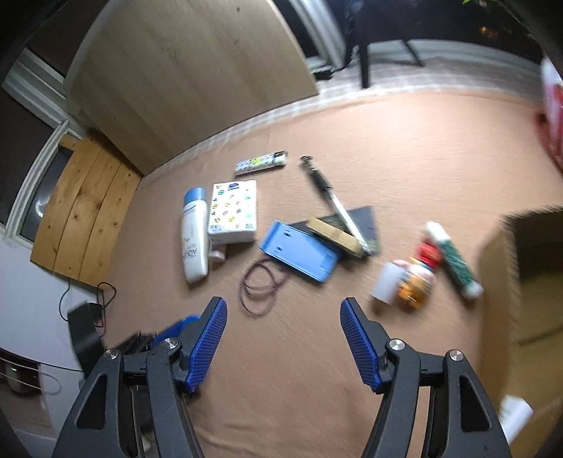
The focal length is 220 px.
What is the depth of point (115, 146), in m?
0.453
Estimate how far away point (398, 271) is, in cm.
14.6
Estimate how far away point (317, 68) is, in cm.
33.8
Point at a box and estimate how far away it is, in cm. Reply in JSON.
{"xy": [233, 201], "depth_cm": 24.2}
